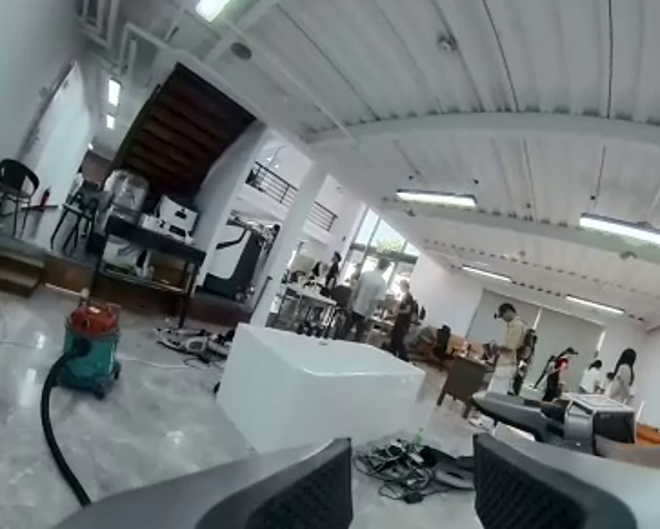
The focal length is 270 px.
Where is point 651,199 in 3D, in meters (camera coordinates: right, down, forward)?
(2.866, -0.779, 1.456)

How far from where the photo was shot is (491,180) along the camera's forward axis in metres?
2.879

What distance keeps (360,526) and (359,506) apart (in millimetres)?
148

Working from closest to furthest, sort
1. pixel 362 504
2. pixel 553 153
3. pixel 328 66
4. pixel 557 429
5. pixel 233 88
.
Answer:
pixel 557 429 → pixel 362 504 → pixel 553 153 → pixel 328 66 → pixel 233 88

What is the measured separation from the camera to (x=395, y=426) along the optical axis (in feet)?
6.567

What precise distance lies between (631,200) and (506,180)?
139.1 centimetres

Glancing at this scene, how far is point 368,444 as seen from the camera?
1.739m

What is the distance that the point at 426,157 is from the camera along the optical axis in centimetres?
316.8

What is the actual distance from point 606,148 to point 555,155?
48.5 centimetres

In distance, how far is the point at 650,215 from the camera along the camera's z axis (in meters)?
1.573

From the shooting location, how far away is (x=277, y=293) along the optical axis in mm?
4277

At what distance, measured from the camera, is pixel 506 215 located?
11.100ft

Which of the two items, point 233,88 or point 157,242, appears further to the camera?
point 233,88

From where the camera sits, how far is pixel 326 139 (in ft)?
11.845

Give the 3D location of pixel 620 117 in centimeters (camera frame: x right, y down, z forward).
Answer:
(194.4, -119.5, 118.7)

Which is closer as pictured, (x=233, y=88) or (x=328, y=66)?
(x=328, y=66)

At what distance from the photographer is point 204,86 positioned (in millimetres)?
3384

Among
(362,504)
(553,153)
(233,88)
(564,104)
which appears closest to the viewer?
(362,504)

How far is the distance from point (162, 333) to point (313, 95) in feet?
9.333

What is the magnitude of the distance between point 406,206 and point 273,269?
2.396 meters

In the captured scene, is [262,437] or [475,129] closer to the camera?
[262,437]

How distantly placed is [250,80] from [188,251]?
2064 millimetres

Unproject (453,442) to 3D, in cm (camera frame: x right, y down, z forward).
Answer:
(114.5, 177.2, 217.6)
